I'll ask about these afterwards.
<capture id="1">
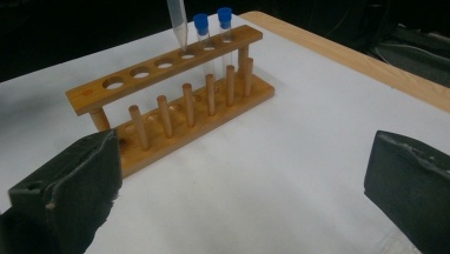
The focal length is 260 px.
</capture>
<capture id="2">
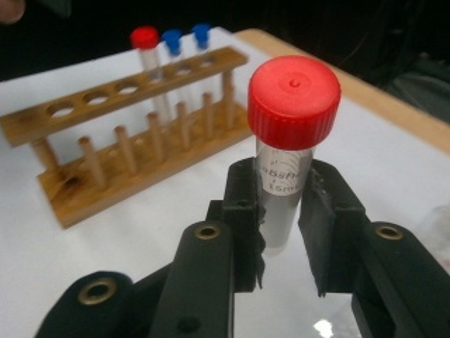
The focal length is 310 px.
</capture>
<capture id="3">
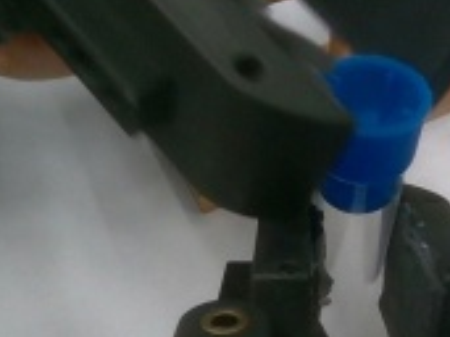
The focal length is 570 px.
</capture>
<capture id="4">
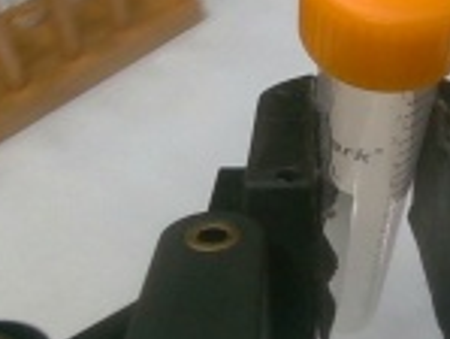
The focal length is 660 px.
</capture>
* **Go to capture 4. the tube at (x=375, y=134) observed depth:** 7.4 centimetres
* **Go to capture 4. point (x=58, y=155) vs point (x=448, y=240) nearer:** Point (x=448, y=240)
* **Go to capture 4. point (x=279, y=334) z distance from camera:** 8.3 centimetres
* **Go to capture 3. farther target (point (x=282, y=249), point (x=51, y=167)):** Point (x=51, y=167)
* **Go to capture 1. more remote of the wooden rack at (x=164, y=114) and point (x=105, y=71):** Point (x=105, y=71)
